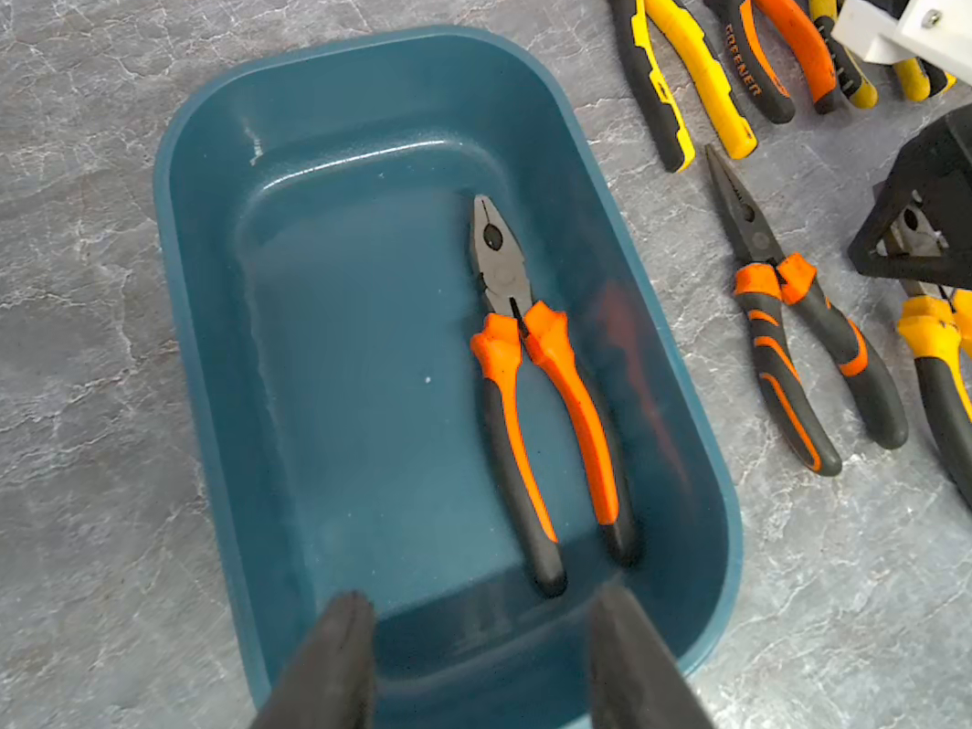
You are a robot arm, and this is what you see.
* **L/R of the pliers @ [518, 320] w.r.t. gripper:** right
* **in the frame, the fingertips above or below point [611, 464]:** below
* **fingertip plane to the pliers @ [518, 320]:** 0.179 metres
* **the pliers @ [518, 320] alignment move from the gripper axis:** right by 0.023 metres and down by 0.055 metres
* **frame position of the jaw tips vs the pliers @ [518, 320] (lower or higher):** lower
